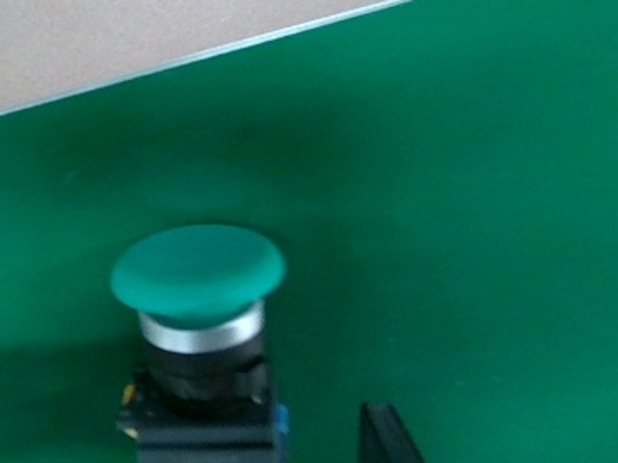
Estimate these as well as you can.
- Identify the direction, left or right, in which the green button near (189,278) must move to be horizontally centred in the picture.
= right
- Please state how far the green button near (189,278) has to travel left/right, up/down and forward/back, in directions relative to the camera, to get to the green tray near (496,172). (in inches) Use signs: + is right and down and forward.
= 2.9, -1.0, 0.1
